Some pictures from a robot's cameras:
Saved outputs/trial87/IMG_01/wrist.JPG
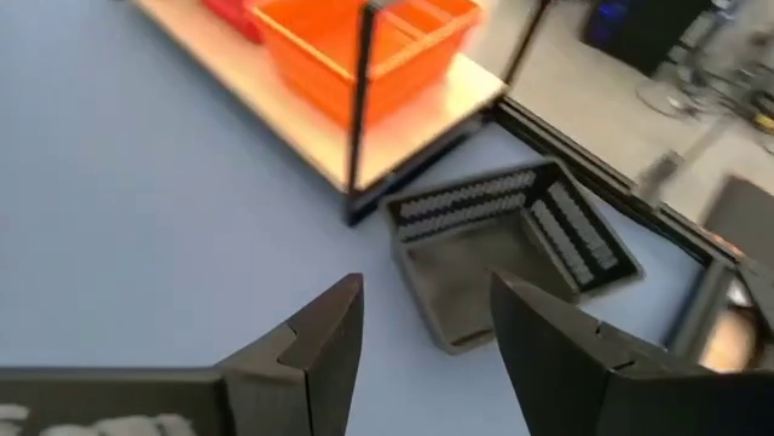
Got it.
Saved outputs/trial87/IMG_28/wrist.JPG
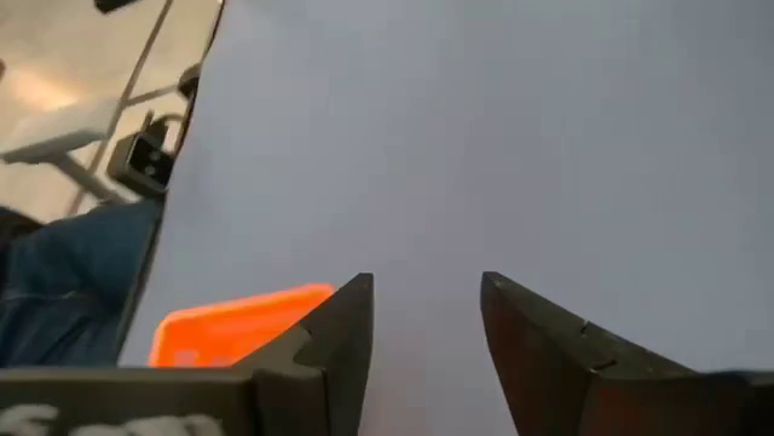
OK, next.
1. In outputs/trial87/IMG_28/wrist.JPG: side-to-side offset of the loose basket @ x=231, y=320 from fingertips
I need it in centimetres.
11.1 left
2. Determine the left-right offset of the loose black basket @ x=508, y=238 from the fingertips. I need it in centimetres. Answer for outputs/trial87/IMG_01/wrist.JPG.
8.8 right
